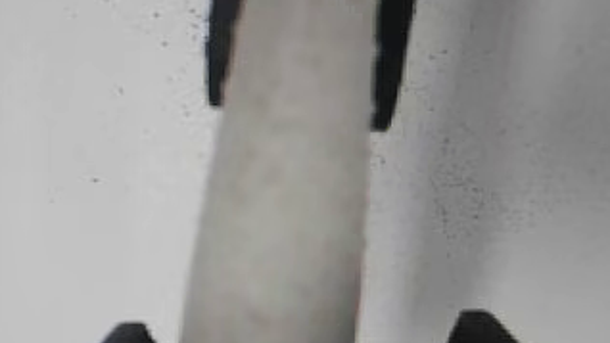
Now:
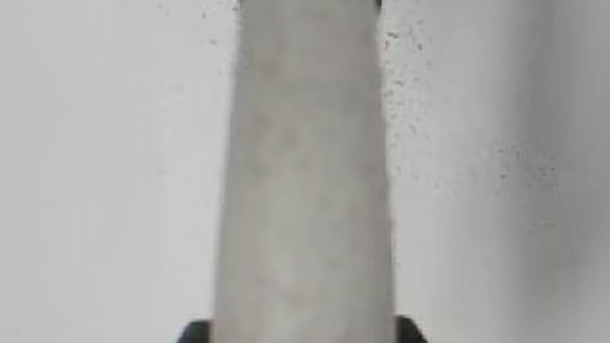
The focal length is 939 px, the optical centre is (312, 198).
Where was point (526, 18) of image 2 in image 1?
[516, 55]
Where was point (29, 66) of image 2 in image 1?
out of view
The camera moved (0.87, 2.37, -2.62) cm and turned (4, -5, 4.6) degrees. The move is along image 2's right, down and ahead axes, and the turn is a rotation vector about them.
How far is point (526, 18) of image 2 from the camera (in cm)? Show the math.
Match in image 1: (516, 55)
Lens distortion: small
With the camera's turn undone = (516, 55) rotated by (-4, 5, -4.6) degrees = (592, 100)
Parallax in y = 100 − 18 = 82 px
Pixels from centre = 100 − 198 = -98 px
Depth = (focal length × move down − pixels from centre × move ahead) / parallax = (939 × 2.37 − (-98) × (-2.62)) / 82 = (2225.43 − 256.76) / 82 = 1968.67 / 82 = 24.0 cm
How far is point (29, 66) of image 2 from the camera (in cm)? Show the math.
Match in image 1: out of view, so can't triangulate
Depth ≈ 25.8 cm
